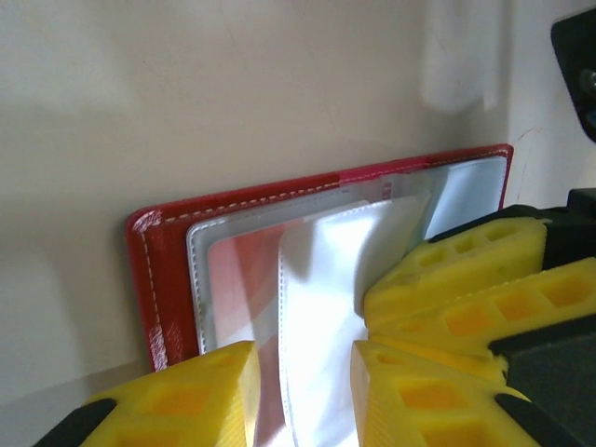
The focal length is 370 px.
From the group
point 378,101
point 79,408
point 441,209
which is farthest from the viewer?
point 441,209

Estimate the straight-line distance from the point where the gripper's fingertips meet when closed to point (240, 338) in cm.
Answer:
1.9

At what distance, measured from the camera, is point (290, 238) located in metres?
0.101

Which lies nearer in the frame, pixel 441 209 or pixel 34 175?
pixel 34 175

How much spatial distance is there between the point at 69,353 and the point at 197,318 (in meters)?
0.028

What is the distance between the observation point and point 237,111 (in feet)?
0.278

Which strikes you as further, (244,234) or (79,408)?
(244,234)

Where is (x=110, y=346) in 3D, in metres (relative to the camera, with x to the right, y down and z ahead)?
(-0.044, 0.029, 0.084)

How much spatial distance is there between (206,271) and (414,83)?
0.087m

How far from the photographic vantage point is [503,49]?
139mm

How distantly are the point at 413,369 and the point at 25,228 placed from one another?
0.261ft

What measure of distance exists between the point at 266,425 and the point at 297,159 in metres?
0.088

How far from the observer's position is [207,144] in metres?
0.083

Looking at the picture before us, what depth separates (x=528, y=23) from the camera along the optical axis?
0.144 metres

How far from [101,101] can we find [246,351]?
0.060 m

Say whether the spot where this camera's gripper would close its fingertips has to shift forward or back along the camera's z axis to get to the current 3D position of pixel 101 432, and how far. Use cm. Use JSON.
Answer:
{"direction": "back", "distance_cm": 3.8}

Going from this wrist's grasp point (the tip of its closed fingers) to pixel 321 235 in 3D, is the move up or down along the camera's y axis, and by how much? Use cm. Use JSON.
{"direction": "up", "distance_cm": 3.1}

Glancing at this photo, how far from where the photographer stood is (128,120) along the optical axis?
2.83 inches

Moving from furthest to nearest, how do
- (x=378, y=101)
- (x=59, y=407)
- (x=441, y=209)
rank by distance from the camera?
(x=441, y=209), (x=378, y=101), (x=59, y=407)

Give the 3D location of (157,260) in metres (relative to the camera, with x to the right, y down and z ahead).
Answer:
(-0.031, 0.008, 0.080)

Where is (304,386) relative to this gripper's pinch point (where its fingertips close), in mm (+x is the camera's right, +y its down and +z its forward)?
(0, 21, 31)

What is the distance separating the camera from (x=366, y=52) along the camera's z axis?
101mm

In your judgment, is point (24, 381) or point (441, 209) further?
point (441, 209)

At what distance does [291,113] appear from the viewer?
3.67 inches

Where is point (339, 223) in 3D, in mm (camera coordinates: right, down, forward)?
(12, 0, 109)

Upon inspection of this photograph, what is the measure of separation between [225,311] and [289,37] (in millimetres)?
69

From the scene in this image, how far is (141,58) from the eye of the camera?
2.75 inches
